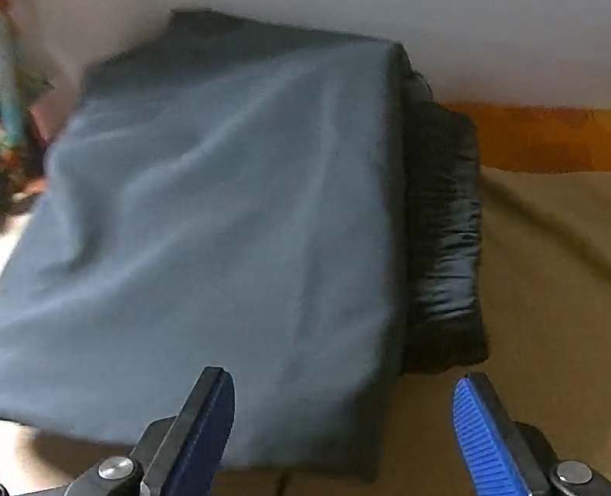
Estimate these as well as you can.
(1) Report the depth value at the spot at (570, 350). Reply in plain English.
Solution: The distance from the camera to the spot at (570, 350) is 0.213 m.
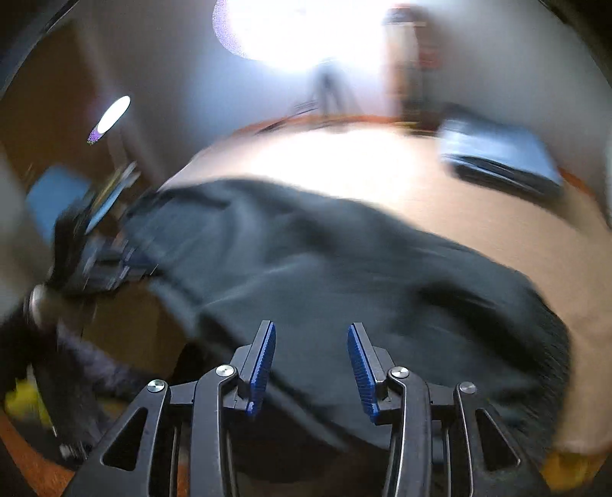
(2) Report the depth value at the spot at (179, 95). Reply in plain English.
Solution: The distance from the camera to the spot at (179, 95) is 0.722 m.
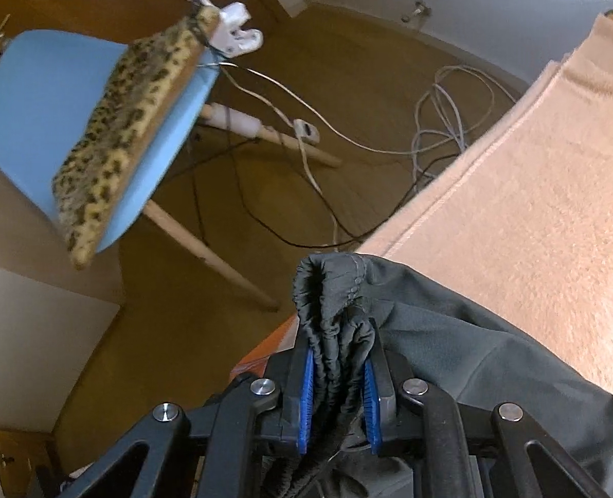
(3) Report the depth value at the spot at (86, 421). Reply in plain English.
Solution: The distance from the camera to the spot at (86, 421) is 1.163 m.
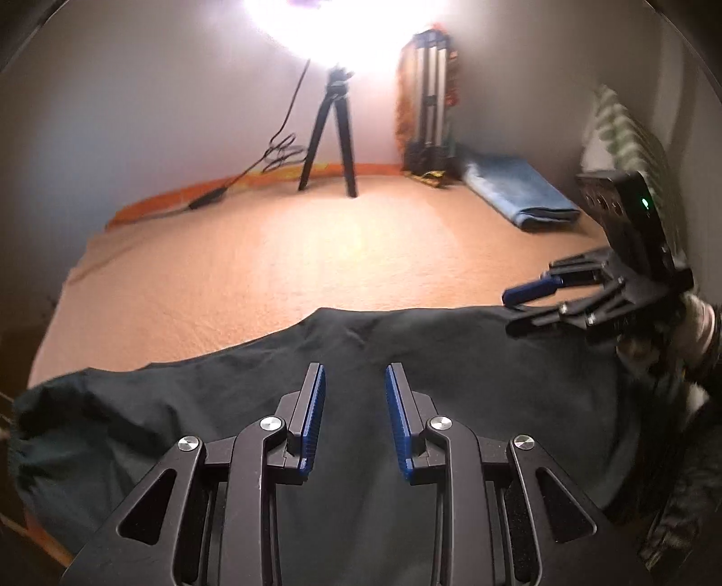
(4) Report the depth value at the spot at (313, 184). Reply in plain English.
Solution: The distance from the camera to the spot at (313, 184) is 0.435 m.
